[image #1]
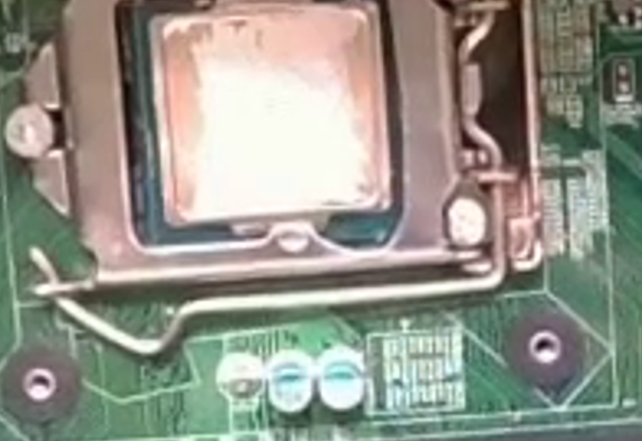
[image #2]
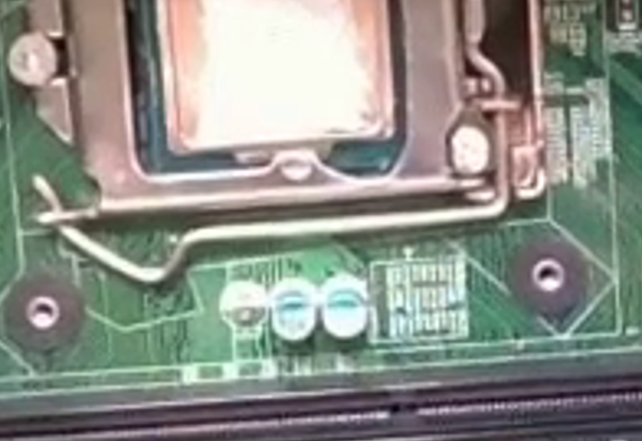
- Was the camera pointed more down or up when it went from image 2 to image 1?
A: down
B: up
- B
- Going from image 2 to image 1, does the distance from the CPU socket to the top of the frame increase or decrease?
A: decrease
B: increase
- B
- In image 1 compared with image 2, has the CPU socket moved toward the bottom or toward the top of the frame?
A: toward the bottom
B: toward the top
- A
